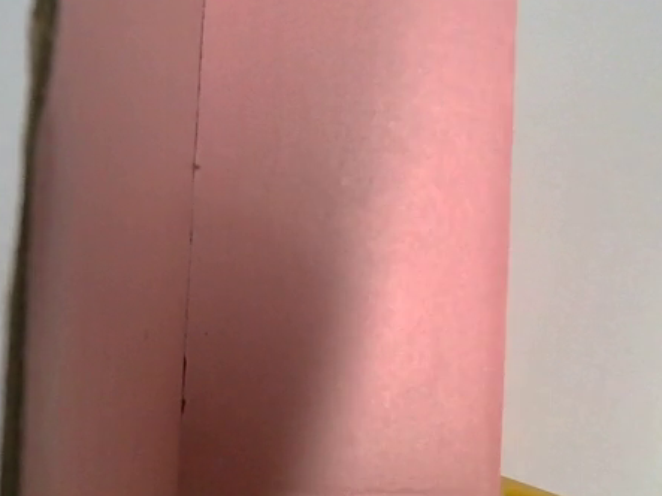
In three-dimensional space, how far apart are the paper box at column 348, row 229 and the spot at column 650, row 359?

14.2 centimeters.

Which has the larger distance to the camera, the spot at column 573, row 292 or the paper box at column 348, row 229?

The spot at column 573, row 292.

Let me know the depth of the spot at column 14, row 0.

26.2 centimeters.

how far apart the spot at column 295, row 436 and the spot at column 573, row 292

13.8 centimeters.

